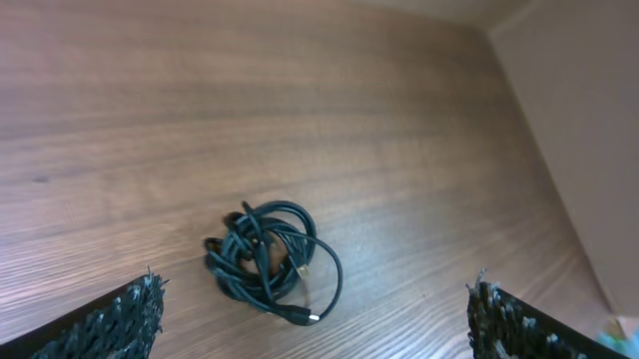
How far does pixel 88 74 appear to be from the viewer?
33.4cm

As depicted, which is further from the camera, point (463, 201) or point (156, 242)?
point (463, 201)

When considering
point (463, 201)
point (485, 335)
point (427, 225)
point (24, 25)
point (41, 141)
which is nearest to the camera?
point (485, 335)

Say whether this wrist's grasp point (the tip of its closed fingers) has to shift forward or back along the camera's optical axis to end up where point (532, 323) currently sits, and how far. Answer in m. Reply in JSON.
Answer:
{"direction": "back", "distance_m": 0.025}

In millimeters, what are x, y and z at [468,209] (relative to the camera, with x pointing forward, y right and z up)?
(599, 276, -55)

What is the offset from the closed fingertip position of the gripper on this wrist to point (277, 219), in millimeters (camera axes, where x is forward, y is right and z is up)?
(259, -46, -9)

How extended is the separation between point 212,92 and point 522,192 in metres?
0.686

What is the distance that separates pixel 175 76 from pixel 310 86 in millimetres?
191

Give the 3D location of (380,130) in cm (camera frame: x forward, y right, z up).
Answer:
(54.1, 10.1, 8.4)

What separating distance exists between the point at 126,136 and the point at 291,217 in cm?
20.2

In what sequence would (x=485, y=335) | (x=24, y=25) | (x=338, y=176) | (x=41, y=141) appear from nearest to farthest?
(x=485, y=335) < (x=41, y=141) < (x=24, y=25) < (x=338, y=176)

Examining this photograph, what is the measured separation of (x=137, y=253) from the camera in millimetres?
307

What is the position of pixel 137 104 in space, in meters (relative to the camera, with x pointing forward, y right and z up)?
(0.350, -0.199, 0.083)

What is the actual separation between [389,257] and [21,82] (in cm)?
46.2

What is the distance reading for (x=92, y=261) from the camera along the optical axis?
28.6 cm

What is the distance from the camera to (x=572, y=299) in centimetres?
69.2

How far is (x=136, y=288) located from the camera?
8.3 centimetres

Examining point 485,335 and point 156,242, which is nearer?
point 485,335

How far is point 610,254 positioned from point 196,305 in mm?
913

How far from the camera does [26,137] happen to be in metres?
0.291

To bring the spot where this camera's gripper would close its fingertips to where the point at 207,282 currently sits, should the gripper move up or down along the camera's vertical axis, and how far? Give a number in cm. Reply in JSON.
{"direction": "down", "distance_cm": 7.1}

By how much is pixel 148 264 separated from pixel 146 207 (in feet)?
0.184

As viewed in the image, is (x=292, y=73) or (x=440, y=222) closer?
(x=292, y=73)

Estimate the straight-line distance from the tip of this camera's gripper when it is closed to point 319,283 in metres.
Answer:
0.314

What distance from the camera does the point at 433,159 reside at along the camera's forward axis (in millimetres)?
592

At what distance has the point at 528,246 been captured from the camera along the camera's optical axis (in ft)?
2.189

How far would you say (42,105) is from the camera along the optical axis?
0.304m
